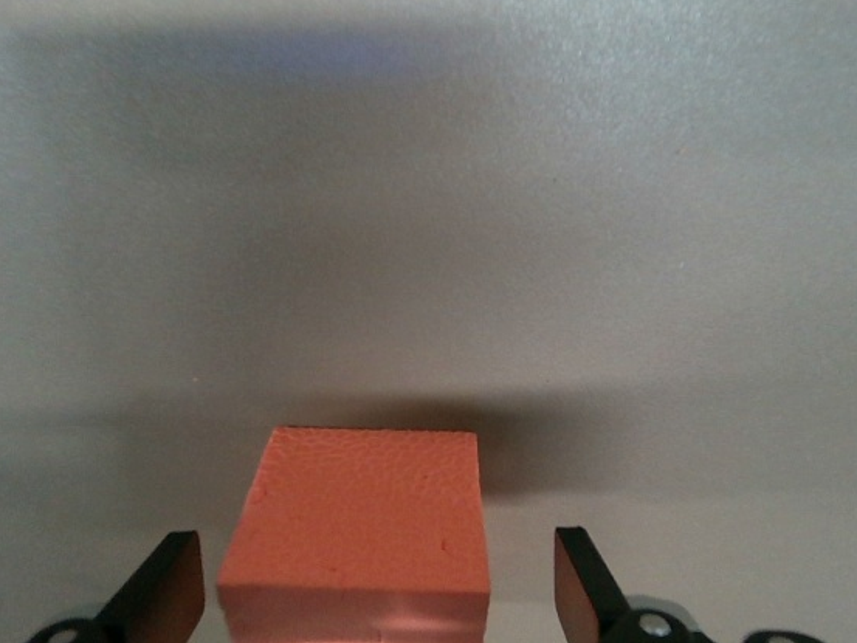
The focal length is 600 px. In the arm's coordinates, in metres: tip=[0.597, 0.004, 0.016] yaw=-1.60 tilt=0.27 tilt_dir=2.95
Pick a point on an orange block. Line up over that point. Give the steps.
Orange block: pixel (355, 584)
Where the gripper would land: (379, 541)
Error right in the image ≈ -0.002 m
Error up in the image ≈ 0.020 m (measured in the arm's xy plane; from this camera angle, the point appears below the landing spot)
Image right, in the arm's axes = (cos(yaw), sin(yaw)) = (cos(-1.60), sin(-1.60)) = (-0.029, -1.000)
Image up, in the arm's axes = (-sin(yaw), cos(yaw)) = (1.000, -0.029)
Move = error right × image right + error up × image up = -0.002 × (-0.029, -1.000) + 0.020 × (1.000, -0.029) = (0.020, 0.001) m
New position = tip + move = (0.597, 0.004) + (0.020, 0.001) = (0.617, 0.005) m
Length of the move = √(0.020² + 0.001²) = 0.02002 m
Lined up before the move (within 0.02 m)? 0.02002 ≥ 0.02, so no
